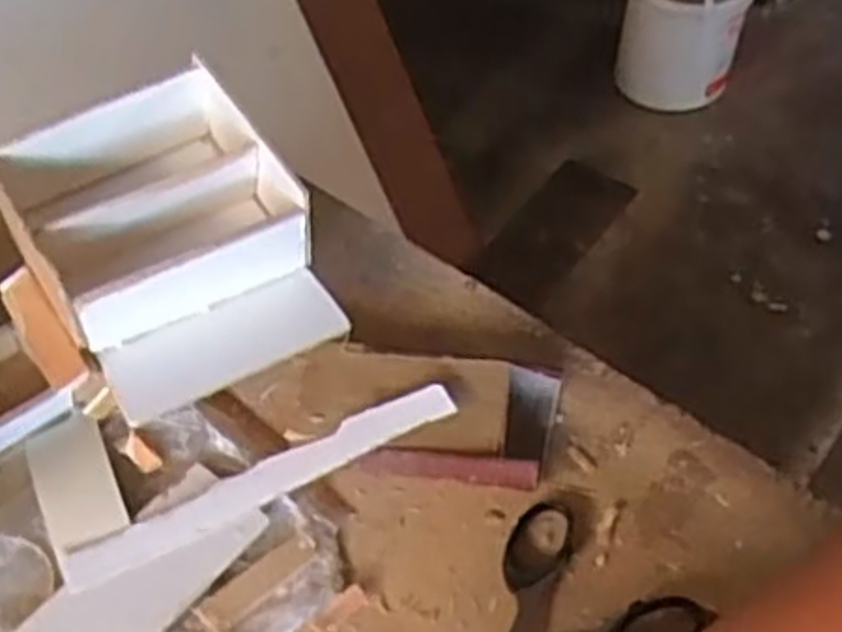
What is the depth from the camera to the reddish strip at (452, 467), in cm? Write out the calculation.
Edges: (367, 458), (540, 477)
Real span parallel to the image plane ≈ 8.3 cm
Span in pixels = √((540 − 367)² + (477 − 458)²) = 174 px
Focal length ≈ 1070 px
Distance from the camera = focal length × real span / span in pixels = 1070 × 8.3 / 174 = 51.0 cm
